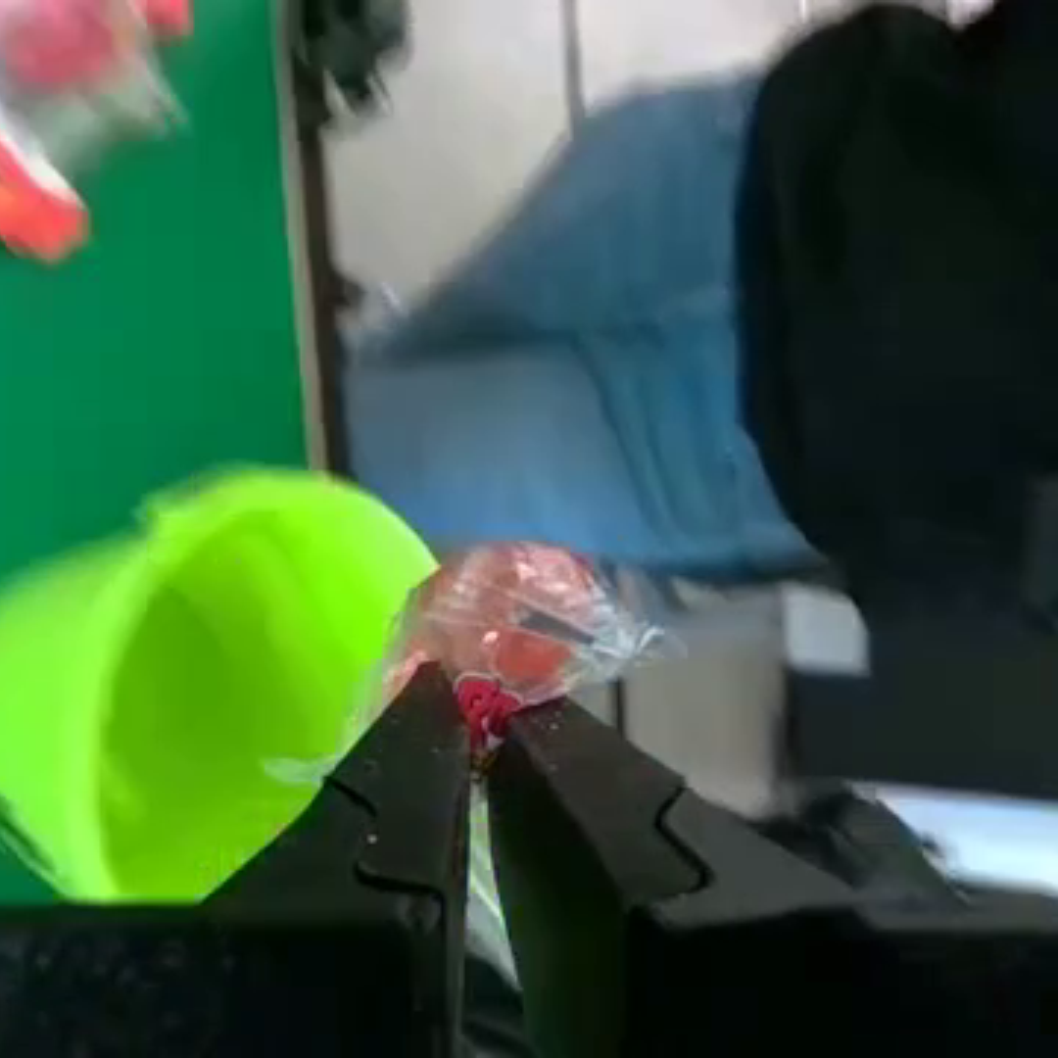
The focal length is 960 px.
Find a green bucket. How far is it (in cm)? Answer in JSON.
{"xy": [163, 665], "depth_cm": 36.3}
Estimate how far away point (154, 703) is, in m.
0.36
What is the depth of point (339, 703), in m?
0.35
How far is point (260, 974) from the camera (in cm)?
3.5
